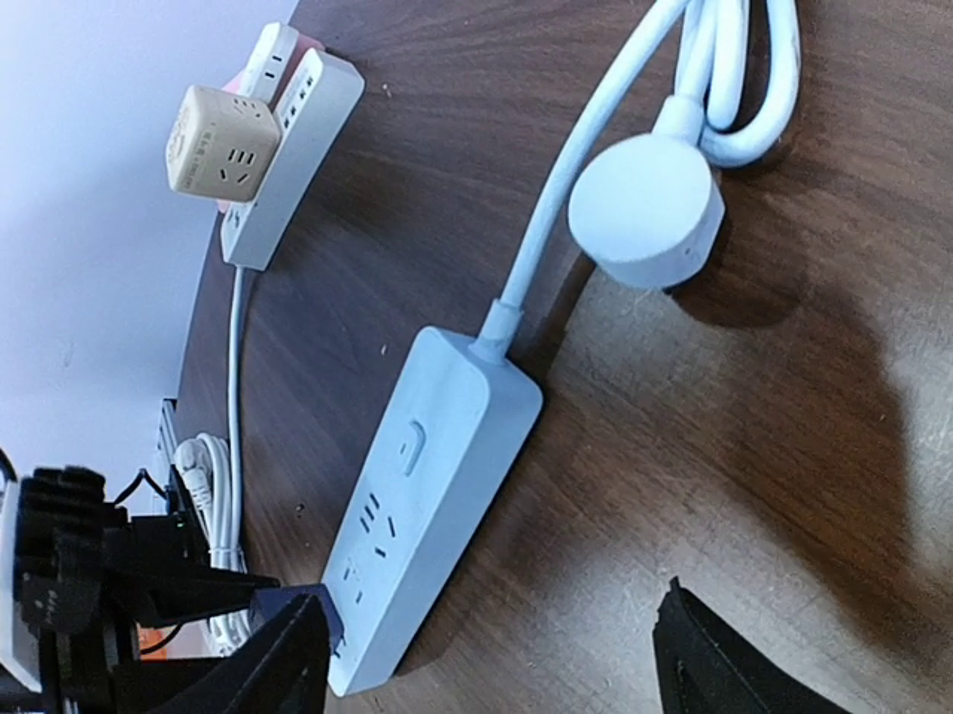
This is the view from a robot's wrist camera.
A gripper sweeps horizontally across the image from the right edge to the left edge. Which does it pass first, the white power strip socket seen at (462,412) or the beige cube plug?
the white power strip socket

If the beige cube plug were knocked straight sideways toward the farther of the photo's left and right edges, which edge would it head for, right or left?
right

